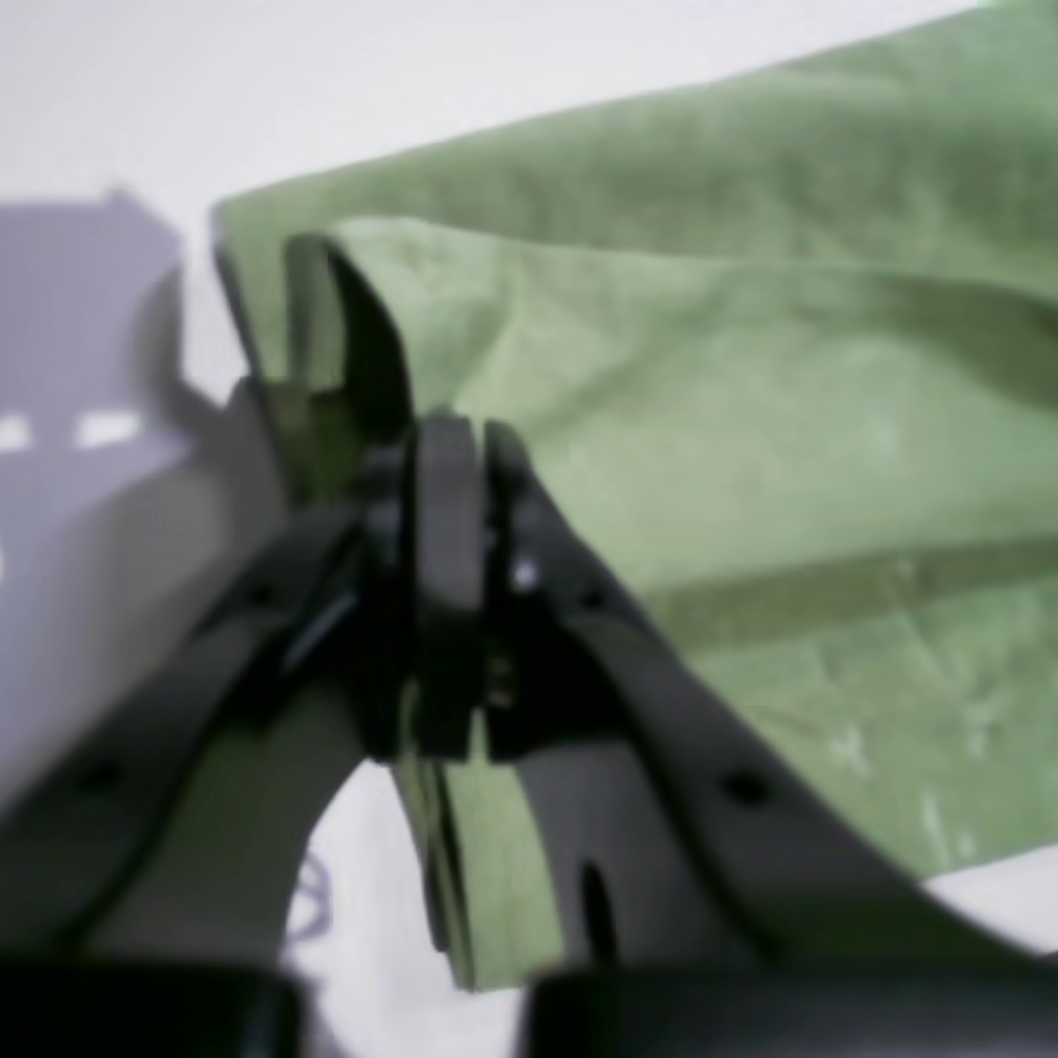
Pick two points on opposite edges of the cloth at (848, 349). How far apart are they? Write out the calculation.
Actual size ≈ 17.8 cm
Opposite edges: (779, 68), (974, 864)
Size in pixels = √((974 - 779)² + (864 - 68)²) = 820 px
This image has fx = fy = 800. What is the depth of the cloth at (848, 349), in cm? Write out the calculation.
Distance = focal length · actual size / size in pixels = 800 · 17.8 / 820 = 17.4 cm
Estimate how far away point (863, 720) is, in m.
0.173
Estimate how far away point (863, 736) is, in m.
0.173
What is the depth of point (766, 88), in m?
0.168
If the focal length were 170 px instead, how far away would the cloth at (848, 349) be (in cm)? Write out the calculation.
Distance = focal length · actual size / size in pixels = 170 · 17.8 / 820 = 3.7 cm
